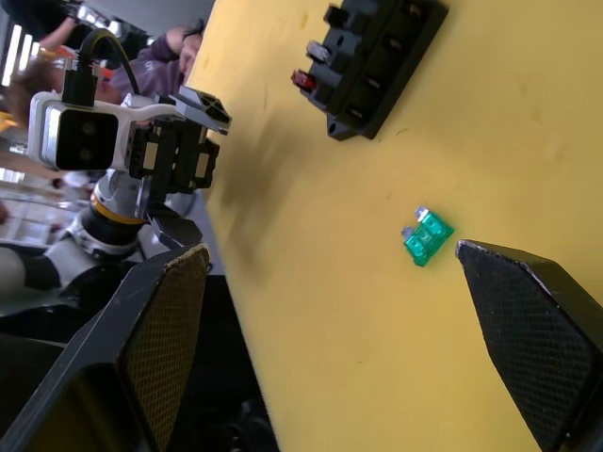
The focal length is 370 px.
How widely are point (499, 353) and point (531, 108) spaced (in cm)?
7.9

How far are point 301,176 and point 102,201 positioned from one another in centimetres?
23.7

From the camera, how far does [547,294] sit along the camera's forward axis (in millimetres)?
67

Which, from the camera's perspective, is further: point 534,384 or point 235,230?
point 235,230

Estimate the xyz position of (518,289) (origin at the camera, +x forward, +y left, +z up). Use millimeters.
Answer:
(76, -44, -14)

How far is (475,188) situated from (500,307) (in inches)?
2.22

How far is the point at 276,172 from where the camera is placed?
25.1 centimetres

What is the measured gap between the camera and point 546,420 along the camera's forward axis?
0.068 meters

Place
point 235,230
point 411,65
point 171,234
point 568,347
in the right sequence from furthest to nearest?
point 235,230 > point 171,234 > point 411,65 > point 568,347

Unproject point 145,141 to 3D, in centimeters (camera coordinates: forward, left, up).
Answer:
(24.7, 10.7, 5.5)

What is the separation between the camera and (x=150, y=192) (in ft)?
0.857

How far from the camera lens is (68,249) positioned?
0.372 meters

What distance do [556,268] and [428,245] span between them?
0.063 meters

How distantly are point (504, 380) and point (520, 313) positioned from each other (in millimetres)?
19

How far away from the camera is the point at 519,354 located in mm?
76

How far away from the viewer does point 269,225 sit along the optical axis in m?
0.241

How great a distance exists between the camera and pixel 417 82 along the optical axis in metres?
0.164

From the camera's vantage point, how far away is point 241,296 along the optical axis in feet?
0.826

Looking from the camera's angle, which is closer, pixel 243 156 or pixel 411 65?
pixel 411 65

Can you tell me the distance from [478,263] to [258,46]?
30.6cm

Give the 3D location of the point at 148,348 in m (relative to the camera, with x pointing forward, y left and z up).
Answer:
(0.064, 0.027, -0.022)

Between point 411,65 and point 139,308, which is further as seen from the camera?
point 411,65

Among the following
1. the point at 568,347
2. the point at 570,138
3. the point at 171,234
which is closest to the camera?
the point at 568,347
